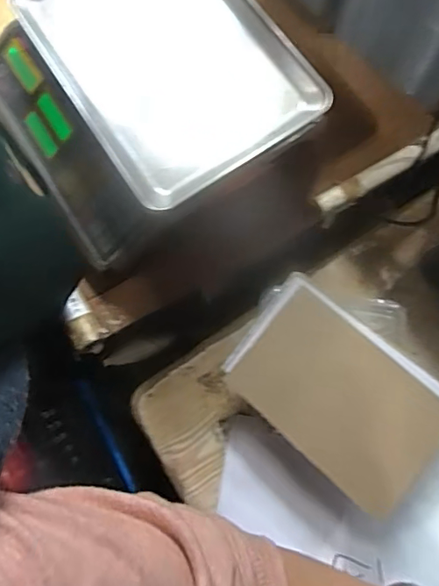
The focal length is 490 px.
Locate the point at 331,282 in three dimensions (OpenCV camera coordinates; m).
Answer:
(0.149, -0.020, 0.688)

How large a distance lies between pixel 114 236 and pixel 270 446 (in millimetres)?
327

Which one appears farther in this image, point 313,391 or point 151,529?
point 313,391

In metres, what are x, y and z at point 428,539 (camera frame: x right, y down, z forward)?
(0.224, 0.260, 0.616)

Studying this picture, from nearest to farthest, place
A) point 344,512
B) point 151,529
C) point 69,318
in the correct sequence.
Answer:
point 151,529
point 69,318
point 344,512

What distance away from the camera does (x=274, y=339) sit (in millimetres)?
600

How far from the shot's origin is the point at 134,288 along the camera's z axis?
609 mm

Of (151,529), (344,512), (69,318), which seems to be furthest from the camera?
(344,512)

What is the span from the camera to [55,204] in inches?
22.93

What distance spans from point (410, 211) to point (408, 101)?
0.496 feet

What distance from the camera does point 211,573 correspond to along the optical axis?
1.084 feet

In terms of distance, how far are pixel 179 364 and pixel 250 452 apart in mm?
136

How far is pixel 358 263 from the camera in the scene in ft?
2.272

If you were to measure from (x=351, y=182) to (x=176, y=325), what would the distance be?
2.436 ft

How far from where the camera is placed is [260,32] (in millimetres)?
533

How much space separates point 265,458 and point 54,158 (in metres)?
0.456

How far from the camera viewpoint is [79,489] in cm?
33.9

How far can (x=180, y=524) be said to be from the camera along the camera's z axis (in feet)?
1.107

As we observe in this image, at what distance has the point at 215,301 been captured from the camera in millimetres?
1249

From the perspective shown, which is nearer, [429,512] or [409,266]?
[429,512]

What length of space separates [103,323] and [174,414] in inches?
5.95

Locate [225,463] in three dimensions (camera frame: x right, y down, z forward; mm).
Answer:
(4, 203, 654)

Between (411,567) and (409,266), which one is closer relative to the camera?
(411,567)
